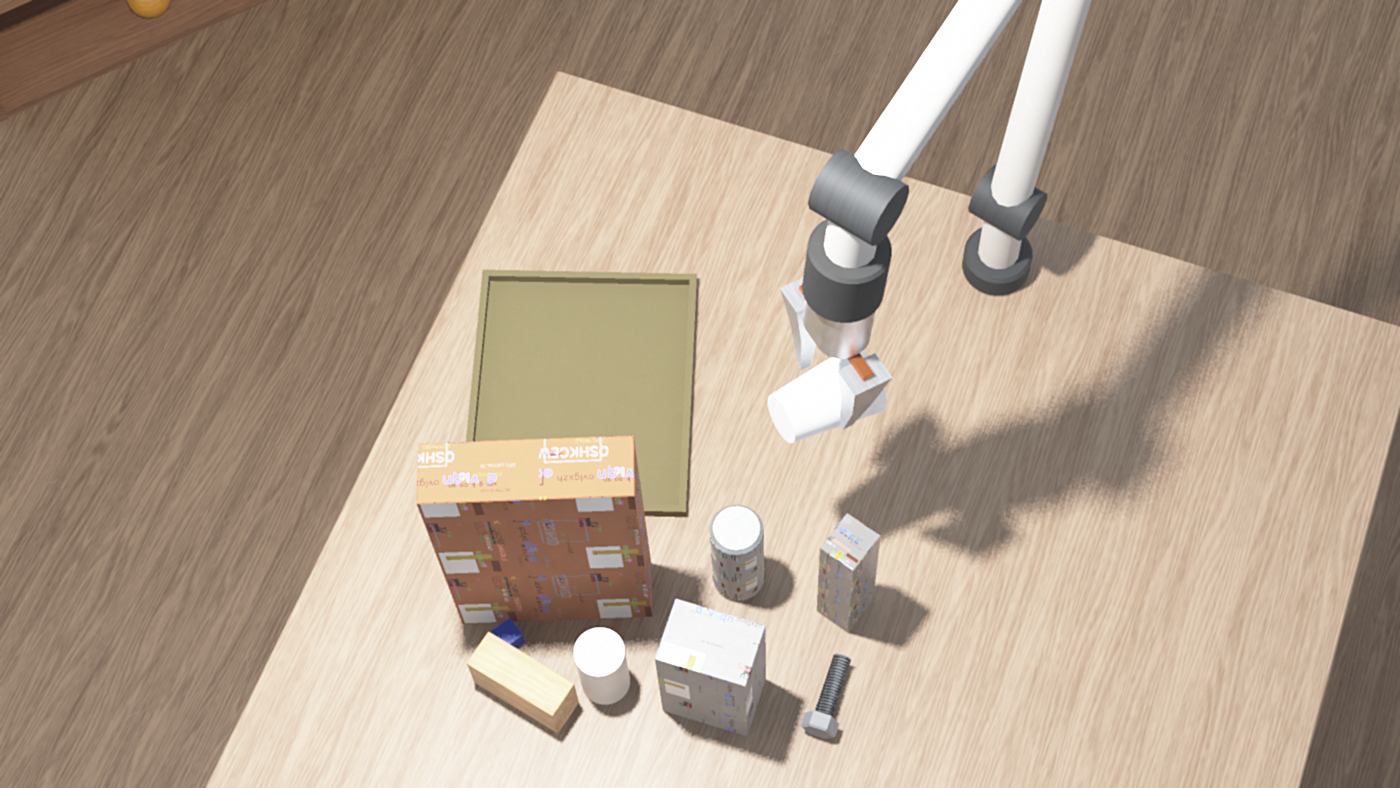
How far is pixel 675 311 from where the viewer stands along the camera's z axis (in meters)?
2.33

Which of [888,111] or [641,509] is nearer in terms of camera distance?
[888,111]

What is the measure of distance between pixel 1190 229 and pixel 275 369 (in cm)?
138.8

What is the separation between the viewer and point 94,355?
10.421ft

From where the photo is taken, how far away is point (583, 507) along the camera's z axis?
1.92m

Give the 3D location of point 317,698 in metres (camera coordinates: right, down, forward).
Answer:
(-0.386, 0.308, 2.149)

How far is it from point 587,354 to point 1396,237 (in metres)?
1.48

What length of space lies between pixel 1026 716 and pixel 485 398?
662mm

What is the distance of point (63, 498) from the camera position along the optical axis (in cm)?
307.4

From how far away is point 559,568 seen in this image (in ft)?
6.72

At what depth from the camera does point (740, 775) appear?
210.0 centimetres

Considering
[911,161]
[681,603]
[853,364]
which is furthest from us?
[681,603]

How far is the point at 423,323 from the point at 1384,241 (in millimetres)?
1446

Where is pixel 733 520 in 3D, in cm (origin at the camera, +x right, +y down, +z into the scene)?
(3.3, 12.3, 207.5)

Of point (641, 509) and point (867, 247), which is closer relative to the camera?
point (867, 247)

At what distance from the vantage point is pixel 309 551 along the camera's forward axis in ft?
9.93

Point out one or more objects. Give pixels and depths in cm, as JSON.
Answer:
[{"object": "box", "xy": [711, 667], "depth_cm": 198.4}, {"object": "cylinder", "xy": [602, 665], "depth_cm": 206.1}]

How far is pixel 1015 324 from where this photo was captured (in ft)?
7.58
